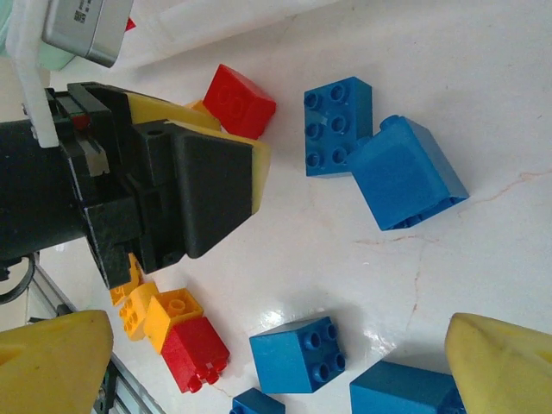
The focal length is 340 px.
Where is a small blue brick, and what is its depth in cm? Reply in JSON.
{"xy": [297, 357], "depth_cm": 17.5}
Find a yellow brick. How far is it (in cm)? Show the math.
Location: (175, 306)
Endpoints: (146, 334), (190, 295)
Size in the image = √((190 − 146)² + (334 − 295)²) = 59 px
Real size ≈ 4.7 cm
Depth = focal length × real size ÷ size in the image = 340 × 4.7 ÷ 59 = 27.1 cm
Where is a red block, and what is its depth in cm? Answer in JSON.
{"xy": [242, 107], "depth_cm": 21.9}
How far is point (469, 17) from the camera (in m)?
0.15
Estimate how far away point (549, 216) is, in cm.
13.1
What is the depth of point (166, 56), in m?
0.27
